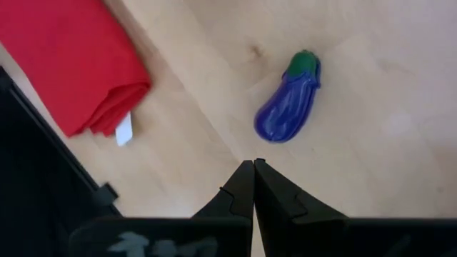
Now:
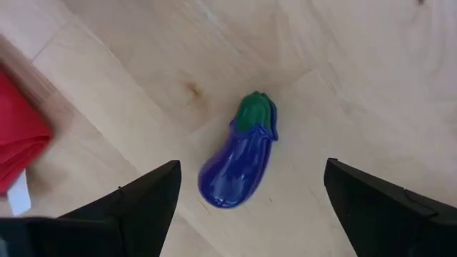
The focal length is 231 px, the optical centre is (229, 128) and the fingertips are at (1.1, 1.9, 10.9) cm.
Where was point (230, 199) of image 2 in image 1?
[278, 134]
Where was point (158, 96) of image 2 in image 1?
[229, 57]
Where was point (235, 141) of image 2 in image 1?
[285, 85]
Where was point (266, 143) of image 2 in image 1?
[311, 88]
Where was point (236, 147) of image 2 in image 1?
[286, 89]
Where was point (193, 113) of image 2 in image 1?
[254, 71]
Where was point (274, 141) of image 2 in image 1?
[317, 88]
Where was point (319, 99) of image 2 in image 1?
[359, 59]
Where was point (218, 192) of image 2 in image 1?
[269, 127]
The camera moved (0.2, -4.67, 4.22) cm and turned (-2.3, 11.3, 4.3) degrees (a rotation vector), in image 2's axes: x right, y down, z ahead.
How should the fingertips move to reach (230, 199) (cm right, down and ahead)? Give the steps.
In image 1: (278, 134)
Lens distortion: small
Without the rotation = (278, 134) rotated by (2.3, -11.3, -4.3) degrees = (232, 123)
Shift in y = 123 - 199 = -76 px
Pixels from centre = 123 - 128 = -5 px
Depth = (focal length × move down - pixels from centre × move ahead) / shift = (231 × (-4.67) - (-5) × 4.22) / (-76) = (-1078.77 - (-21.1)) / (-76) = -1057.67 / (-76) = 13.9 cm
Right of the camera = (x - centre x) × depth / focal length = (230 - 229) × 13.9 / 231 = 0.1 cm
Down from the camera = (y - centre y) × depth / focal length = (199 - 128) × 13.9 / 231 = 4.3 cm
From the fingertips = (right, down, depth) - fingertips = (0.1, 4.3, 13.9) - (1.1, 1.9, 10.9) = (-1.0, 2.4, 3.0) cm
Between the fingers? no
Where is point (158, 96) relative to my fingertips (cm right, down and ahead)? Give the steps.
In image 1: (229, 57)
Lens distortion: small
Without the rotation = (229, 57) rotated by (2.3, -11.3, -4.3) degrees = (177, 47)
Shift in y = 47 - 96 = -49 px
Pixels from centre = 47 - 128 = -81 px
Depth = (focal length × move down - pixels from centre × move ahead) / shift = (231 × (-4.67) - (-81) × 4.22) / (-49) = (-1078.77 - (-341.82)) / (-49) = -736.95 / (-49) = 15.0 cm
Right of the camera = (x - centre x) × depth / focal length = (158 - 229) × 15.0 / 231 = -4.6 cm
Down from the camera = (y - centre y) × depth / focal length = (96 - 128) × 15.0 / 231 = -2.1 cm
From the fingertips = (right, down, depth) - fingertips = (-4.6, -2.1, 15.0) - (1.1, 1.9, 10.9) = (-5.7, -4.0, 4.1) cm
Between the fingers? no
